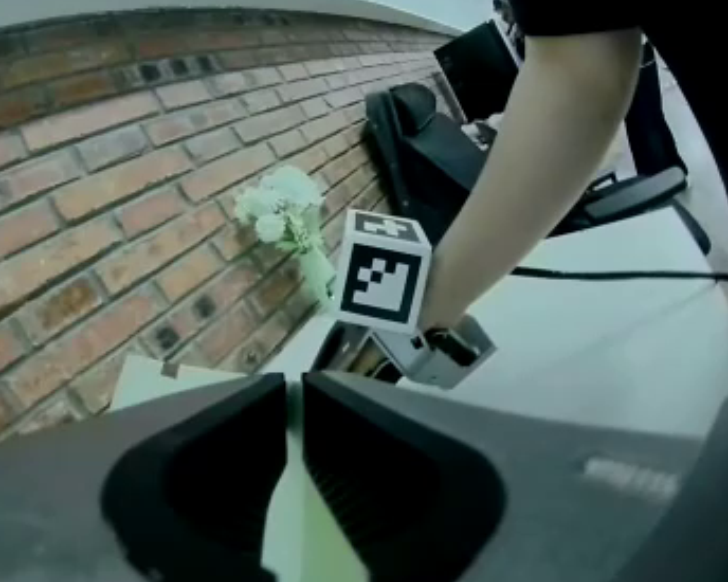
Work out how far the spot at pixel (32, 384) is from the camera's viewpoint. Use metres.
=> 0.263 meters
What is the distance between the camera and the spot at pixel (401, 3), in metres?
=> 1.065 meters
What's the depth to the spot at pixel (318, 293), in metres?
=> 0.589 meters
What is the distance between the spot at pixel (350, 265) and the spot at pixel (415, 7), measured point to point, in metres?
=> 1.721 meters
Give me the range from the camera to the spot at pixel (415, 7). Use metres.
=> 1.232 meters
